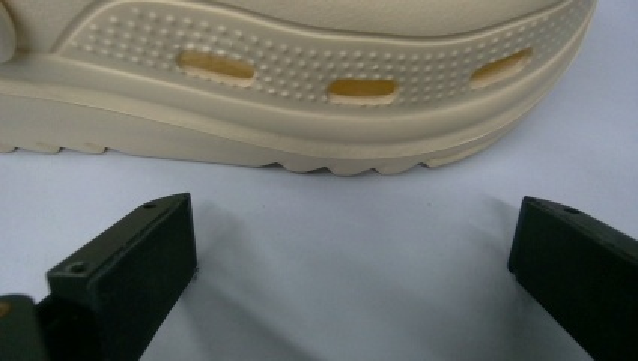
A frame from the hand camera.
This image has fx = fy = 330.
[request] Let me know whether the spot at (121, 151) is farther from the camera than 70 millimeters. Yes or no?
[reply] Yes.
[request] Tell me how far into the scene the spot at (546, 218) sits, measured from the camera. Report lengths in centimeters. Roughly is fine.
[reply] About 8 centimeters.
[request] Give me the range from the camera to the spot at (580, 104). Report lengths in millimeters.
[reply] 136 millimeters from the camera.
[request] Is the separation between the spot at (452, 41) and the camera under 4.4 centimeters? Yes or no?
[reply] No.
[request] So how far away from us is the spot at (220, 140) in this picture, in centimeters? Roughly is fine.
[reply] Roughly 11 centimeters from the viewpoint.
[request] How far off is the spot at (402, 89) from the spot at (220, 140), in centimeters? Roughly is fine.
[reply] I get 6 centimeters.
